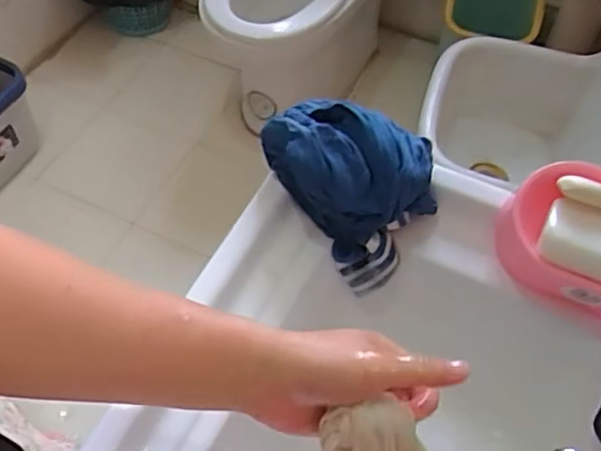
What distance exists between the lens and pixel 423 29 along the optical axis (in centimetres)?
186.7

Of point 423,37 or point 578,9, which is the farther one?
point 423,37

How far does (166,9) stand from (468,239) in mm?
1669

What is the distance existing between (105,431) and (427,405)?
236mm

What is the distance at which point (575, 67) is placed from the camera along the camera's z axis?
4.268ft

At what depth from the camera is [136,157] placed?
176.6 cm

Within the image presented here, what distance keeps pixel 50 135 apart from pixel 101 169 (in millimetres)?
173

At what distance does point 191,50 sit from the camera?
75.15 inches

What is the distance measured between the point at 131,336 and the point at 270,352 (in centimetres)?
7.7

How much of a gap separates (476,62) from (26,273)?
48.01 inches

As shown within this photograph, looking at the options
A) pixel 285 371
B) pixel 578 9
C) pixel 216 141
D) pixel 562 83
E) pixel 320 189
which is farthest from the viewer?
pixel 216 141

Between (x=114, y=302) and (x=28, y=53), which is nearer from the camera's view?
(x=114, y=302)

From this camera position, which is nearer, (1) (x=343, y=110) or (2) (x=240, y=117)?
(1) (x=343, y=110)

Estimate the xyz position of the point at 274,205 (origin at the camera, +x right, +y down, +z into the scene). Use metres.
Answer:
(-0.024, -0.019, 0.576)

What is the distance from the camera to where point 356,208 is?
1.761 ft

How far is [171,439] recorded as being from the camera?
18.18 inches

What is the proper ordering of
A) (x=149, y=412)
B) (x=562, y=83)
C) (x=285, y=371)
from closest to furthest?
(x=285, y=371) → (x=149, y=412) → (x=562, y=83)

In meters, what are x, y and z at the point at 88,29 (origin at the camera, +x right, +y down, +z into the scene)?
(-0.667, -0.614, 1.948)

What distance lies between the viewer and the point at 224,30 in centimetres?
129.1

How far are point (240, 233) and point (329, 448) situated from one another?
0.246m

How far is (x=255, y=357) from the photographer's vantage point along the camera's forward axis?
350 mm

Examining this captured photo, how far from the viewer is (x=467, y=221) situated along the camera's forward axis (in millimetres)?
583

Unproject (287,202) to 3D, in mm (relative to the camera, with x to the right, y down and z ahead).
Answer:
(-12, -21, 577)
